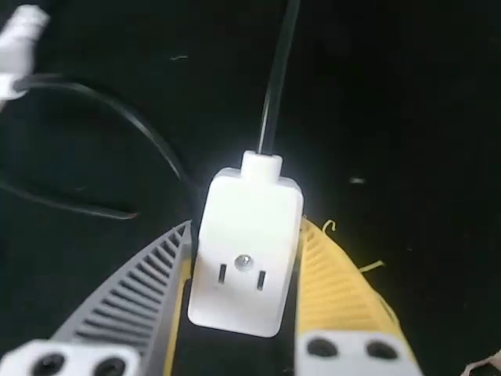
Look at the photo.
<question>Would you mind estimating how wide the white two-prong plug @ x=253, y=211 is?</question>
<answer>3.3cm.</answer>
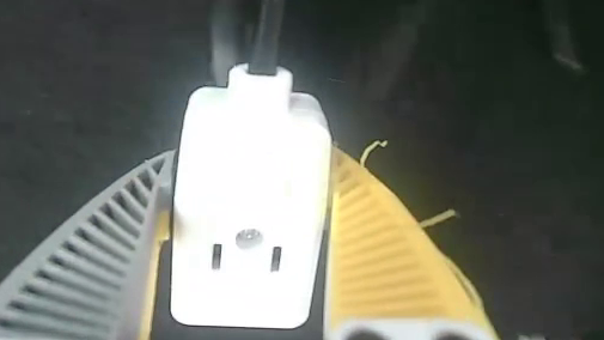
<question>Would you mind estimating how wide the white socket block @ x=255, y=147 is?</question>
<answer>3.2cm.</answer>
